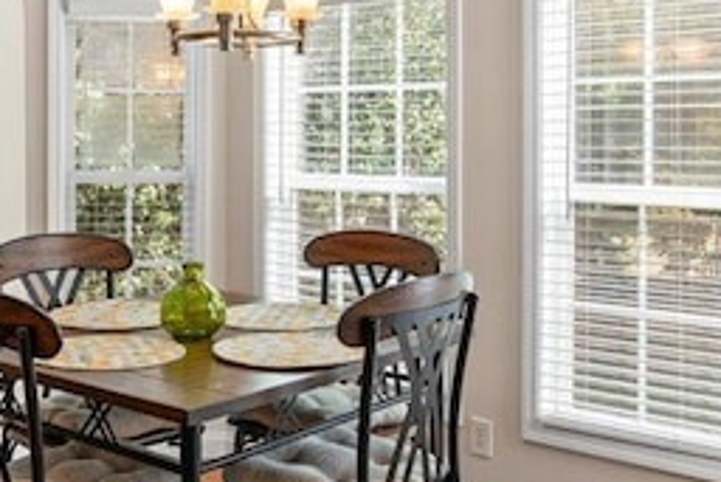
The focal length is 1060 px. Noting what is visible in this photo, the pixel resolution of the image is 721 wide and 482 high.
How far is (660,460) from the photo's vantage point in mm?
3390

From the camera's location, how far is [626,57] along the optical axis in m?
3.35

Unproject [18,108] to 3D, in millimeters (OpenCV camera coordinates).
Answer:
(-1424, -549, 4253)

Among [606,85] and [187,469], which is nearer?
[187,469]

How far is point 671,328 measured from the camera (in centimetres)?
338

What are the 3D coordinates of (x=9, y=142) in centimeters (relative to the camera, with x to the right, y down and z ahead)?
(-145, -41, 423)

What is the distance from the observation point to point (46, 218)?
4325mm

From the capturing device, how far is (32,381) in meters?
2.11

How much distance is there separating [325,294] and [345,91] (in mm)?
963

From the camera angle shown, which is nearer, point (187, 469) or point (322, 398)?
point (187, 469)

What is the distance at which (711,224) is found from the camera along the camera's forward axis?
10.7 ft

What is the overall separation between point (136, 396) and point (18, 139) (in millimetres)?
2372

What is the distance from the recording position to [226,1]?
2433mm

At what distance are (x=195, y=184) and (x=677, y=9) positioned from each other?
2083mm

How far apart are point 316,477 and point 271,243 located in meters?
1.97

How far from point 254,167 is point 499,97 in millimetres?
1180

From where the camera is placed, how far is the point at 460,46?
3.70 metres

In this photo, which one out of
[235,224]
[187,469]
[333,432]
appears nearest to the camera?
[187,469]

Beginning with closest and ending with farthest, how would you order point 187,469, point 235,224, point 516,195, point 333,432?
point 187,469, point 333,432, point 516,195, point 235,224

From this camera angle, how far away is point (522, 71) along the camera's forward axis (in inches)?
140

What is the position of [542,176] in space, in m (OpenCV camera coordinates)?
(0.59, -0.22, 3.56)

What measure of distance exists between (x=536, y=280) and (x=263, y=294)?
1.26 m
